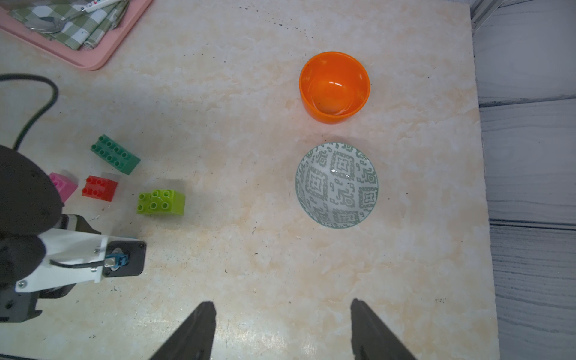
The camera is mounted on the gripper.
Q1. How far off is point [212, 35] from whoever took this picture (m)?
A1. 0.386 m

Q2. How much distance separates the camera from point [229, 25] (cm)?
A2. 39.1 cm

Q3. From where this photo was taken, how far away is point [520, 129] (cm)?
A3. 33.4 cm

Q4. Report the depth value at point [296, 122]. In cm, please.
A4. 35.3 cm

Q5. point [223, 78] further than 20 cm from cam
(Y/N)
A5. Y

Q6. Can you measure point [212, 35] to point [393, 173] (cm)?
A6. 41.0 cm

